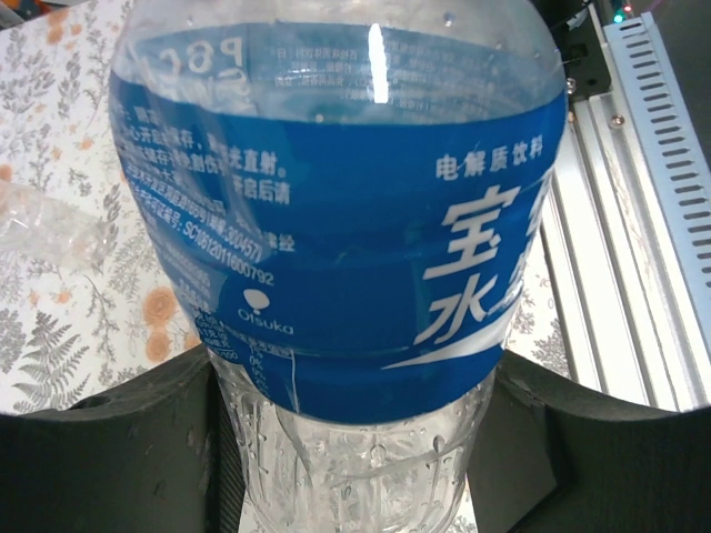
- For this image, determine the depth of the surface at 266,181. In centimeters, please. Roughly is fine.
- 6 centimeters.
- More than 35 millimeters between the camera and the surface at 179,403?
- Yes.
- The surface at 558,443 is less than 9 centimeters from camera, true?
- Yes.
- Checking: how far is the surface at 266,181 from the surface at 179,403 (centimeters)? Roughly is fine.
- 5 centimeters.
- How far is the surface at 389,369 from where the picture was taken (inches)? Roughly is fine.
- 3 inches.
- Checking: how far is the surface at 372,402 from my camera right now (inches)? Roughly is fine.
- 3 inches.
